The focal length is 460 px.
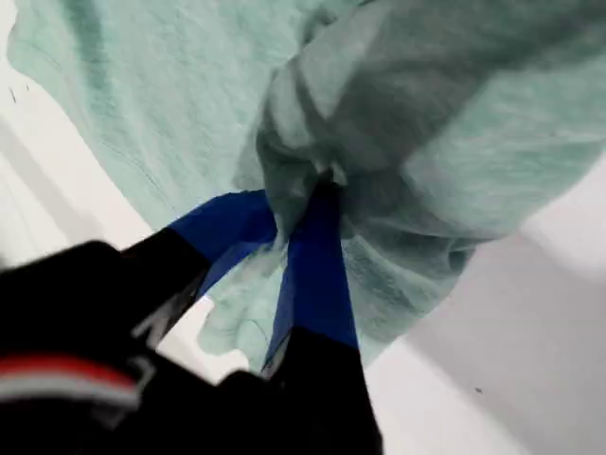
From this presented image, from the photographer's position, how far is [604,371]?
13.9cm

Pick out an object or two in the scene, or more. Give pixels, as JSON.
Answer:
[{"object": "tshirt", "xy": [398, 142]}]
